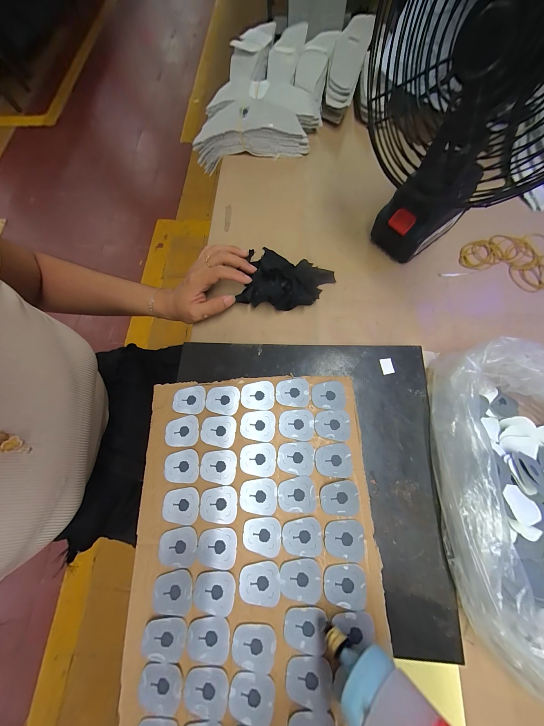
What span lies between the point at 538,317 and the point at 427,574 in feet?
1.151

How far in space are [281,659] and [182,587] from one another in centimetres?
10.7

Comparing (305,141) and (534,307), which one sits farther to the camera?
(305,141)

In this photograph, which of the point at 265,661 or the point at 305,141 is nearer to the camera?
the point at 265,661

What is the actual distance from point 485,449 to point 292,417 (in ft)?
0.598

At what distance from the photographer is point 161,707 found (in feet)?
0.658

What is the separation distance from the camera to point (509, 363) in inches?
9.84

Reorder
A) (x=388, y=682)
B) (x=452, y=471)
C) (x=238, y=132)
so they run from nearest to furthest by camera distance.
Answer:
(x=388, y=682), (x=452, y=471), (x=238, y=132)

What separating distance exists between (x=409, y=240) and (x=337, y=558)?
38.7 cm

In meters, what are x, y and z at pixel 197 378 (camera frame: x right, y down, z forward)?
(-0.093, 0.020, 0.288)

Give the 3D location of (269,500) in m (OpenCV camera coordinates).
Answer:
(-0.003, 0.143, 0.239)

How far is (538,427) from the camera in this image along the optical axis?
0.270 meters

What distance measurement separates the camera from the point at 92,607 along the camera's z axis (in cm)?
87.3

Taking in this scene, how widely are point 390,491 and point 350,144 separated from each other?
1.883ft

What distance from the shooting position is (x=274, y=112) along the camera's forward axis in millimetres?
409

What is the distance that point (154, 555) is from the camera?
0.235 metres

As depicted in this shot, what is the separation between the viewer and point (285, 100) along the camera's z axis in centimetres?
42.1

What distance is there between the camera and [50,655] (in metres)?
0.790

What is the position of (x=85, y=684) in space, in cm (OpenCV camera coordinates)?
(-66.1, 113.4, 81.3)

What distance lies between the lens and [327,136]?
16.89 inches

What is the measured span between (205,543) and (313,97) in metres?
0.703

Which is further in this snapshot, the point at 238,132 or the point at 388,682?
the point at 238,132

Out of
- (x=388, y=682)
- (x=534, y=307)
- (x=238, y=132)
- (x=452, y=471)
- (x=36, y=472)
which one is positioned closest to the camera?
(x=388, y=682)
